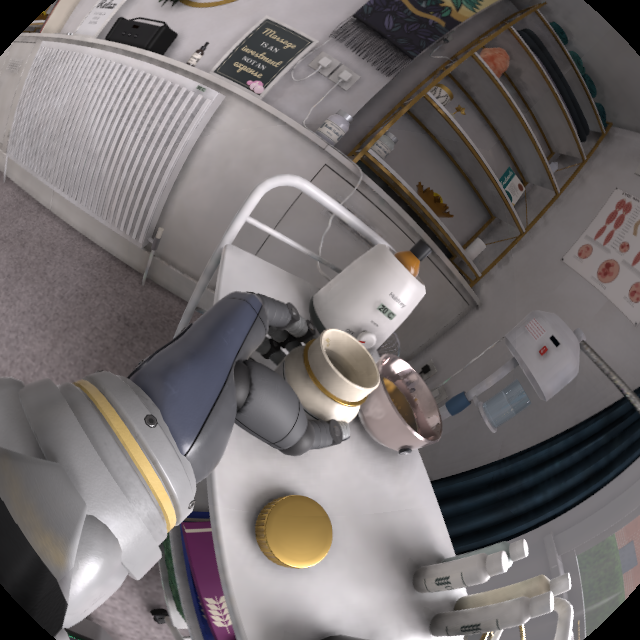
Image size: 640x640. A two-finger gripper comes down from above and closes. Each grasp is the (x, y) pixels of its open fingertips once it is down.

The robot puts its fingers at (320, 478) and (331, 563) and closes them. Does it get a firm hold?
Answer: No

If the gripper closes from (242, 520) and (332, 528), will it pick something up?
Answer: Yes

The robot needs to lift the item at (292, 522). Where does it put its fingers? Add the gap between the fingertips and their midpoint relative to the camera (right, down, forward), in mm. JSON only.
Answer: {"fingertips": [[287, 485], [297, 579]], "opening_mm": 81, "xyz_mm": [-21, 160, 140]}

